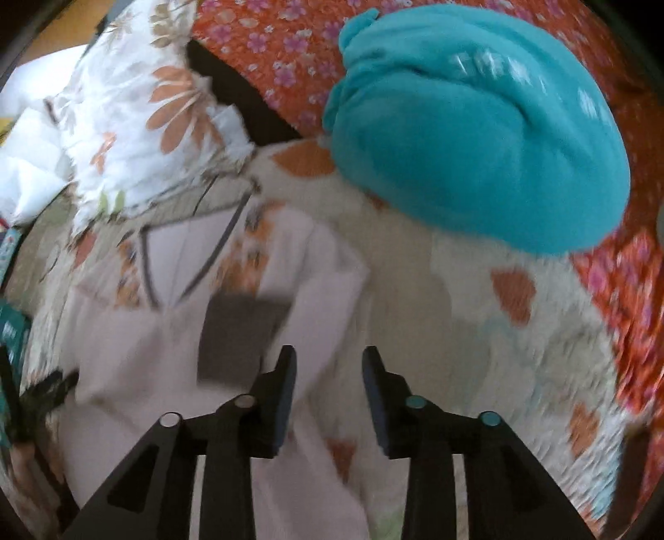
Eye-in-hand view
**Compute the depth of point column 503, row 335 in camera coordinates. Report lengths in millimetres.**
Somewhere near 197 millimetres.

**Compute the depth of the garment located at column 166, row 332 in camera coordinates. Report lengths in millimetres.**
Somewhere near 226 millimetres.

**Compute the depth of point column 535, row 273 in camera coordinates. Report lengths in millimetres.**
Somewhere near 217 millimetres.

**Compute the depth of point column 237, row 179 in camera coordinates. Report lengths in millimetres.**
Somewhere near 325 millimetres.

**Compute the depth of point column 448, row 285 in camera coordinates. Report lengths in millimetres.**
Somewhere near 225 millimetres.

